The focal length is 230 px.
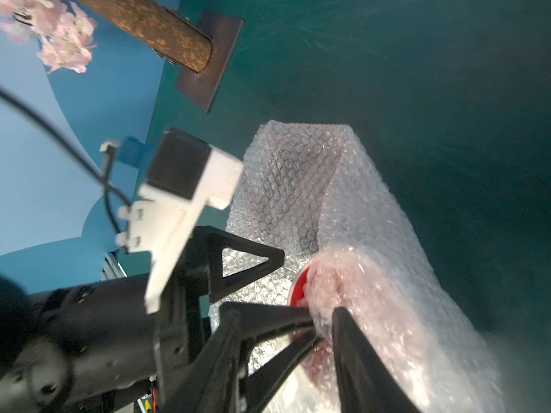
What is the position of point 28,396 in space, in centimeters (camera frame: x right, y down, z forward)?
(-11.5, 8.3, 11.2)

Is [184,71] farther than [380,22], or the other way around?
[184,71]

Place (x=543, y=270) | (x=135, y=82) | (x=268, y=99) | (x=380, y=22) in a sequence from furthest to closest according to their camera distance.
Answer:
(x=135, y=82), (x=268, y=99), (x=380, y=22), (x=543, y=270)

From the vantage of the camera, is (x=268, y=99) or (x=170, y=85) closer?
(x=268, y=99)

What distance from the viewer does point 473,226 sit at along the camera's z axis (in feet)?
0.540

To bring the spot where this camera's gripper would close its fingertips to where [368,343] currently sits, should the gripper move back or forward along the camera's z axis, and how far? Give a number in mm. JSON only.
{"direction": "back", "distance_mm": 21}

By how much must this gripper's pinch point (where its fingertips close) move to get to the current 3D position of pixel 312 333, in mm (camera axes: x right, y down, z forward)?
(21, 25, 49)

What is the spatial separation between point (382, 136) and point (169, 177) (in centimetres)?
18.2

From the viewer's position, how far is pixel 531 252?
0.480 ft

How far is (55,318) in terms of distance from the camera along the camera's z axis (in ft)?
0.397

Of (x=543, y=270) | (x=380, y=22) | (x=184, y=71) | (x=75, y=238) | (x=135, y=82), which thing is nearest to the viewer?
(x=543, y=270)

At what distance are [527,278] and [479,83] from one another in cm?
13.1

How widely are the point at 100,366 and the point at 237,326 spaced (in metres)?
0.087

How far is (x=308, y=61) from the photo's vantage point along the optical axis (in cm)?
26.6

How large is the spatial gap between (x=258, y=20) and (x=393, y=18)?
7.91 inches

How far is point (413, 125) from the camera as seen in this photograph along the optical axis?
0.194 metres

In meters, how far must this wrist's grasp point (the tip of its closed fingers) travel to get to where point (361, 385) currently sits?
0.038

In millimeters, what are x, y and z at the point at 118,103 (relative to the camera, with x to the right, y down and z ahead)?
(-348, -214, 516)

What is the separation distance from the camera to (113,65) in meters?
0.484

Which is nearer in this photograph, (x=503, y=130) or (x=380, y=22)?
(x=503, y=130)

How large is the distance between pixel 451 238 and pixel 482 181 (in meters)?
0.043

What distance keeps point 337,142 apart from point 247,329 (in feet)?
0.594

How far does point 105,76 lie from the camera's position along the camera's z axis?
48.5 cm

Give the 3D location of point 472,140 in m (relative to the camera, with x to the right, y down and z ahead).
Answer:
(0.146, -0.046, 0.169)

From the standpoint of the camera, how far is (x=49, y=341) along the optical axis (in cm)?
11.5

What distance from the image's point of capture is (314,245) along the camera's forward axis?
0.238 metres

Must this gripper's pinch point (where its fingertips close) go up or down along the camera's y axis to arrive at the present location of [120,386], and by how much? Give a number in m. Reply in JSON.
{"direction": "down", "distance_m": 0.044}
